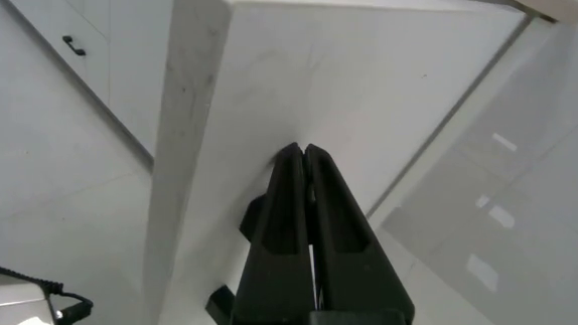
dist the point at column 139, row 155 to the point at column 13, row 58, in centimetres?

70.2 cm.

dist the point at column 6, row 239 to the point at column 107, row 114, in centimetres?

49.1 cm.

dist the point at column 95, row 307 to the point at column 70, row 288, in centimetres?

7.0 cm.

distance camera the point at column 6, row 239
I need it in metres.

0.724 m.

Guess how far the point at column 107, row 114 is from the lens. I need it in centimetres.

108.4 cm.

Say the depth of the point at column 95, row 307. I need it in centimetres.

66.9 cm.

